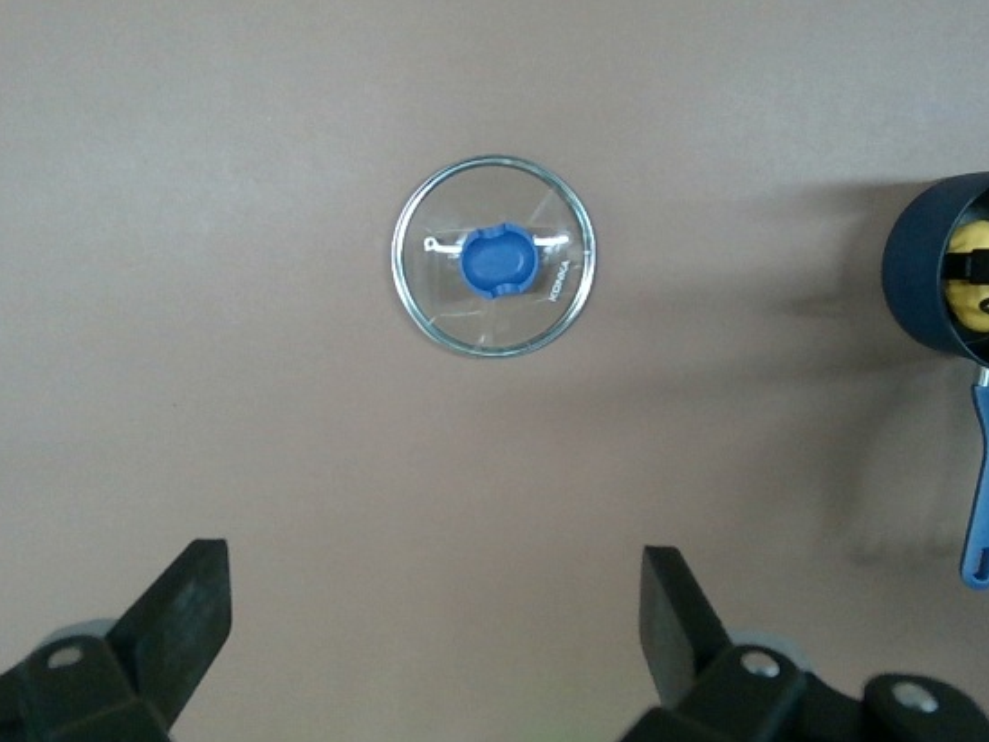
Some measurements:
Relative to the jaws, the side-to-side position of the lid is 0.020 m right.
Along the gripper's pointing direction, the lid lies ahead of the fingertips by 0.389 m.
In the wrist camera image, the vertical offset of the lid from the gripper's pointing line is 0.080 m up.
